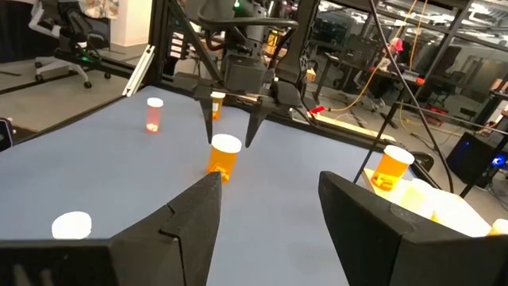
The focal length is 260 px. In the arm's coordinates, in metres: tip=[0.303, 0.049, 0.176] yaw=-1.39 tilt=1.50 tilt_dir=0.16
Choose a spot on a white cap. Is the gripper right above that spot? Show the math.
White cap: at (71, 226)
Where the gripper would land: below the image
Gap right in the image ≈ -0.127 m
Gap up in the image ≈ 0.067 m
Image right, in the arm's axes = (cos(yaw), sin(yaw)) = (cos(-1.39), sin(-1.39)) = (0.180, -0.984)
Image up, in the arm's axes = (-sin(yaw), cos(yaw)) = (0.984, 0.180)
Move = gap right · image right + gap up · image up = -0.127 · (0.180, -0.984) + 0.067 · (0.984, 0.180) = (0.043, 0.137) m
Goal = tip + move = (0.303, 0.049) + (0.043, 0.137) = (0.346, 0.186) m
Distance to move = √(0.043² + 0.137²) = 0.144 m
Lined up (within 0.02 m)? 0.144 ≥ 0.02, so no
